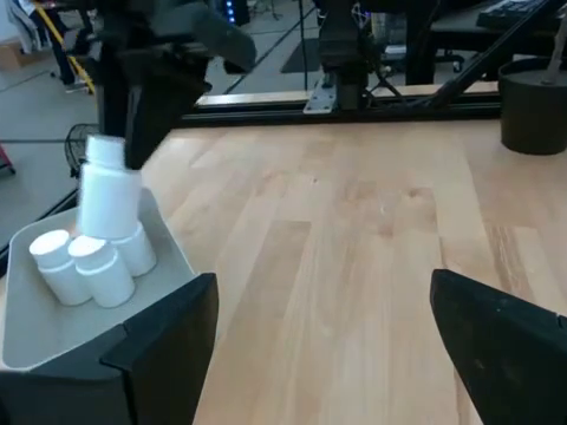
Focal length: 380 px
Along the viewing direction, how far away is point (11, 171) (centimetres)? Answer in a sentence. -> Measured from the camera, point (11, 171) is 295.9 cm away.
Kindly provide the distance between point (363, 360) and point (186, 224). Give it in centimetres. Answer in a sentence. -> In the real scene, point (363, 360) and point (186, 224) are separated by 28.8 cm, point to point.
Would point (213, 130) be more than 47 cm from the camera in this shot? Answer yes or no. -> yes
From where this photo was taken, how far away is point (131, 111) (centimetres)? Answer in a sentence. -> Along the camera's viewing axis, point (131, 111) is 25.0 cm out.
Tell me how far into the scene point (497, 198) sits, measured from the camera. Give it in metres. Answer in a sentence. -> The estimated depth of point (497, 198) from the camera is 0.446 m.
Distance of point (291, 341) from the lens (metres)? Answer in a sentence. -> The distance between the lens and point (291, 341) is 0.327 m.
